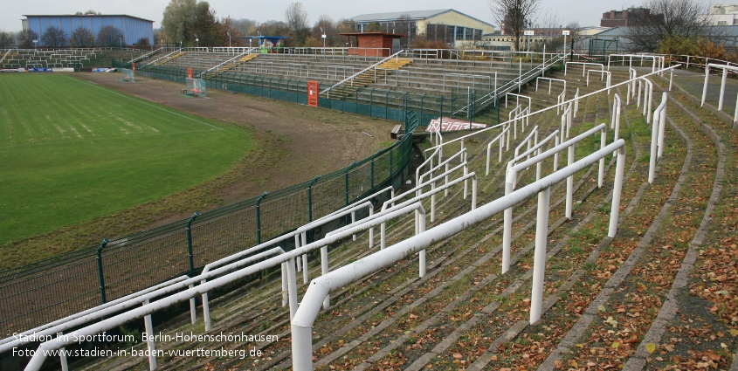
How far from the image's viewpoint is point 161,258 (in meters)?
10.6

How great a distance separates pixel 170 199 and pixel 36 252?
14.3 feet

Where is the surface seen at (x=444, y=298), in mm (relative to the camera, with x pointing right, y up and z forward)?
(654, -970, 4949)

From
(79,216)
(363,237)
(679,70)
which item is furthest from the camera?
(679,70)

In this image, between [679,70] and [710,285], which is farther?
[679,70]

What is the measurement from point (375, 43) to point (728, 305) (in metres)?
46.4

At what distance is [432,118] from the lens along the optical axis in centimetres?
2869

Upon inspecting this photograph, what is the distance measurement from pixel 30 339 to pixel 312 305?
364 cm

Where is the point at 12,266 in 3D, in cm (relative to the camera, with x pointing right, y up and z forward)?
(-666, -152, 1074)

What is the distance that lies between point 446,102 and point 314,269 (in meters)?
22.0

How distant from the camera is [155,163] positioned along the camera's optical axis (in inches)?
812

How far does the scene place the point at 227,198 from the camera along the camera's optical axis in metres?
15.8

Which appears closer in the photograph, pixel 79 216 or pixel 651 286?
pixel 651 286

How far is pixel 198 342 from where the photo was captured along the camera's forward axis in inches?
246

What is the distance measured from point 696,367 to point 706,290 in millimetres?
1159

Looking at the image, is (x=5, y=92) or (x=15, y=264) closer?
(x=15, y=264)

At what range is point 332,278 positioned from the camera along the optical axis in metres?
2.41

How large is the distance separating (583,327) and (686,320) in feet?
2.20

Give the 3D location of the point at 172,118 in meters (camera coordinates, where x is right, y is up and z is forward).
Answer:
(-11.19, 3.83, 32.72)

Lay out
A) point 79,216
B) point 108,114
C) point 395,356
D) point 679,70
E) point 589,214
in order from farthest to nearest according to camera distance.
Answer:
1. point 108,114
2. point 679,70
3. point 79,216
4. point 589,214
5. point 395,356

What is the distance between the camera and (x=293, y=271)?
4.55 metres

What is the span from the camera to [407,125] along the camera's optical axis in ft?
80.9

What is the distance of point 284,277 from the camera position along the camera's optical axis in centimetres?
657
